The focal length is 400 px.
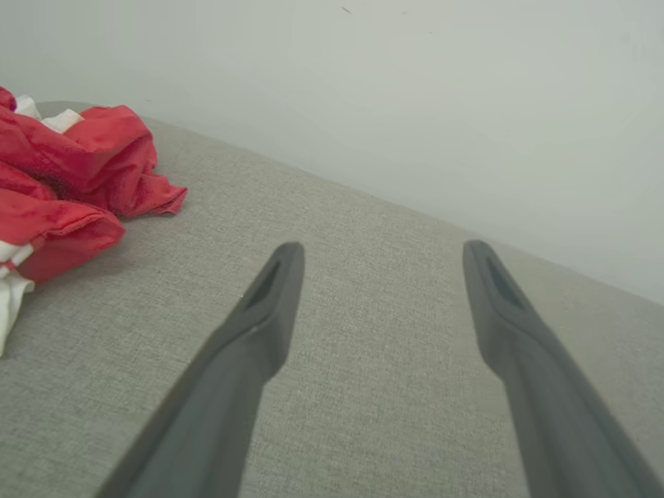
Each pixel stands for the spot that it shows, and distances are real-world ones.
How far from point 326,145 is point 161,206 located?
0.362 m

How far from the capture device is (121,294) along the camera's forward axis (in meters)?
0.266

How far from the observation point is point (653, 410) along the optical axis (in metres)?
0.290

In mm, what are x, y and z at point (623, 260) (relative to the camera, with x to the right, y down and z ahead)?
(508, 23, 632)

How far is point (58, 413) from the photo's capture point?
20.9 centimetres

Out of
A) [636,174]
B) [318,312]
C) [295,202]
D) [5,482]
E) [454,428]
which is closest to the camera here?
[5,482]

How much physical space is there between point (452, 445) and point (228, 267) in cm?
19.0

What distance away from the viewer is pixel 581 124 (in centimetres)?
53.0

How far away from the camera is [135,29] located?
2.020 ft

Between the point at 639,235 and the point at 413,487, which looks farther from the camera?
the point at 639,235

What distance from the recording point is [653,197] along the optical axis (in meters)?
0.560

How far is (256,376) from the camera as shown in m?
0.082

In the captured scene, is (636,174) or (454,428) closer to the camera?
(454,428)

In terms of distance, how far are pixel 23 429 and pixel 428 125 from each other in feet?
1.798

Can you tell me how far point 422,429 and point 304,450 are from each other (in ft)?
0.229

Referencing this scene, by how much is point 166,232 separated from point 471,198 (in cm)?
47.6

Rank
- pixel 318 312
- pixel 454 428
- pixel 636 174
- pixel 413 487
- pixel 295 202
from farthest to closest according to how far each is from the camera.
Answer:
pixel 636 174, pixel 295 202, pixel 318 312, pixel 454 428, pixel 413 487

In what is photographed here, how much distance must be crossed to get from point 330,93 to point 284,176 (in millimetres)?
218

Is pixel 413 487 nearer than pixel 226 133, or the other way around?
pixel 413 487

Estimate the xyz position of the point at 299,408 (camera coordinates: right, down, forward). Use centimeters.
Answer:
(-1.7, 8.9, 23.3)

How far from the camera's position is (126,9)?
603mm

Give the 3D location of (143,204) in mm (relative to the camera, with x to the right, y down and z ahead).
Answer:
(-137, -33, 317)

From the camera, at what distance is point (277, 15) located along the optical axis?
0.557 m
